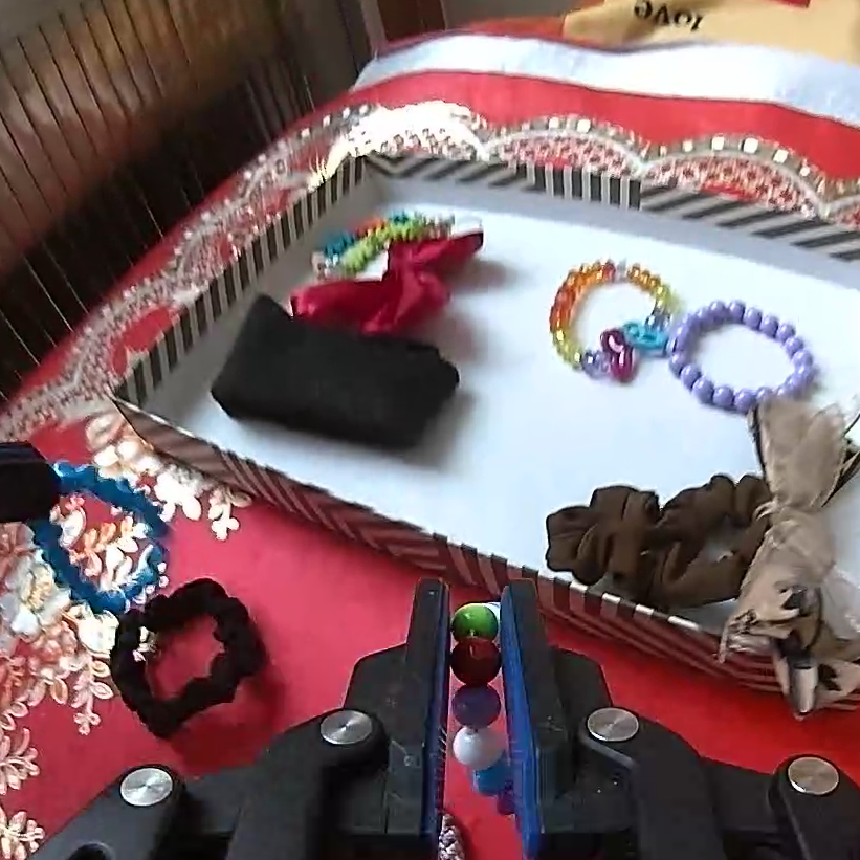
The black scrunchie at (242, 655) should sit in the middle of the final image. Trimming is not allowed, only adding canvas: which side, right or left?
Left.
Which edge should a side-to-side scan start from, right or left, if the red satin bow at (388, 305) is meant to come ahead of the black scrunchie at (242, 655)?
Right.
